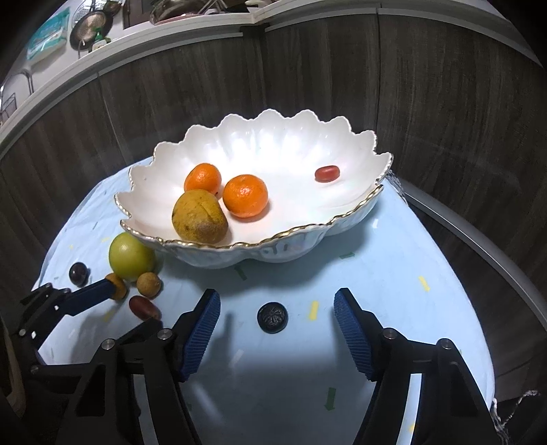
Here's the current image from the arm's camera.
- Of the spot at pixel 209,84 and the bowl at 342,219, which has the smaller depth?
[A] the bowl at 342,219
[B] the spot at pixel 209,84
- A
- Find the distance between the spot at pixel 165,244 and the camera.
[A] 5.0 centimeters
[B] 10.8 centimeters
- B
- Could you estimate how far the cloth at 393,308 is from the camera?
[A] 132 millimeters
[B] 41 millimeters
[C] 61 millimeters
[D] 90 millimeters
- A
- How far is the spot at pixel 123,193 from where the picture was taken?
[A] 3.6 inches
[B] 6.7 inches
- B
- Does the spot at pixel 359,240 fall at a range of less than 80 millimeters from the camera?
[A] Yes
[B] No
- B
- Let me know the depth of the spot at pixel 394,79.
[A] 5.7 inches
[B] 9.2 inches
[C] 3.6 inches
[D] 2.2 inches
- B
